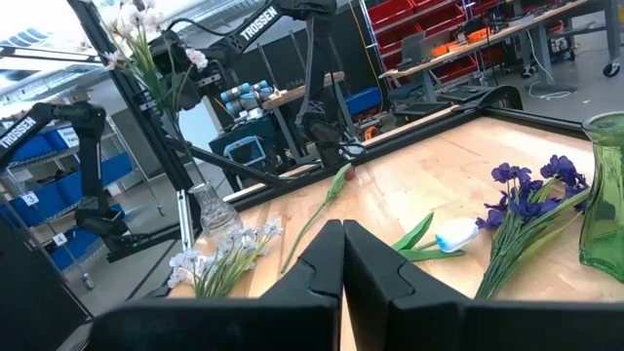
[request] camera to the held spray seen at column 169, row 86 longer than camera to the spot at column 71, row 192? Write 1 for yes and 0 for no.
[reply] 0
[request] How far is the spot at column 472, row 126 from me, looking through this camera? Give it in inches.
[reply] 27.2 inches.
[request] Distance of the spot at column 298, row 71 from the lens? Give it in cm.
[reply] 448.7 centimeters.
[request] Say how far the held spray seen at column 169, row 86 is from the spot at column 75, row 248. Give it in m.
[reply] 3.673 meters.
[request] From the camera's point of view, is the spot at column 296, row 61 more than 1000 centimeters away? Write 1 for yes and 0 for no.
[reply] 0
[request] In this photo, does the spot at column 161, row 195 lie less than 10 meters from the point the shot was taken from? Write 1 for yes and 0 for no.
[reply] 1
